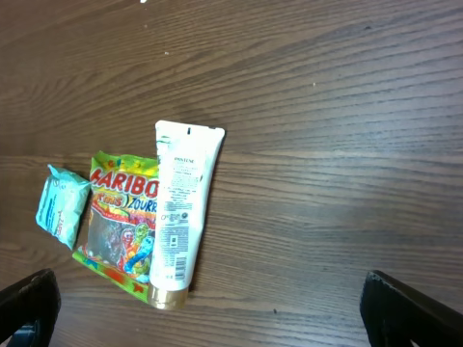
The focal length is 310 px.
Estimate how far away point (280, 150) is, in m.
0.33
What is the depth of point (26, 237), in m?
0.56
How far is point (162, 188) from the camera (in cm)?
34.5
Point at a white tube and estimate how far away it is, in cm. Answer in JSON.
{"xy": [188, 144], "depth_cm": 35.1}
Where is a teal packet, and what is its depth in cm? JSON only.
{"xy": [67, 186], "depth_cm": 44.8}
